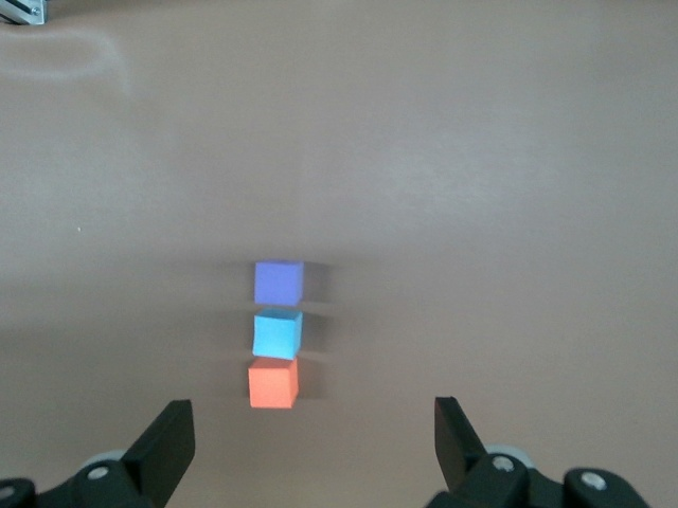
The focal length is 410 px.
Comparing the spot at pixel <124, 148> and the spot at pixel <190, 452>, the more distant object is the spot at pixel <124, 148>.
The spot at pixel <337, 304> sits 25.9 in from the camera.
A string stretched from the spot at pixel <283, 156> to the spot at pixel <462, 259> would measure 12.6 in.
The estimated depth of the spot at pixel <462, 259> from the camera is 24.9 in.
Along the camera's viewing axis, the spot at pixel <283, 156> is 25.2 in out.
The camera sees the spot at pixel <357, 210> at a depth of 25.1 in.
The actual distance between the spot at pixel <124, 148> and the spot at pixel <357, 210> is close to 15.4 in.
